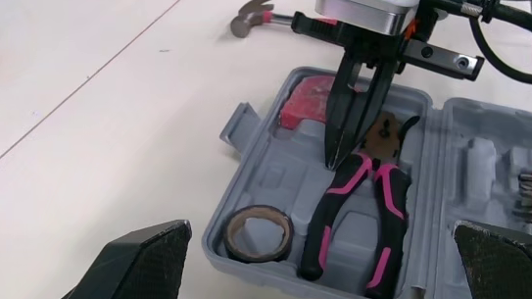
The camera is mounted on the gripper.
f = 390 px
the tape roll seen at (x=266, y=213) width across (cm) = 4.2
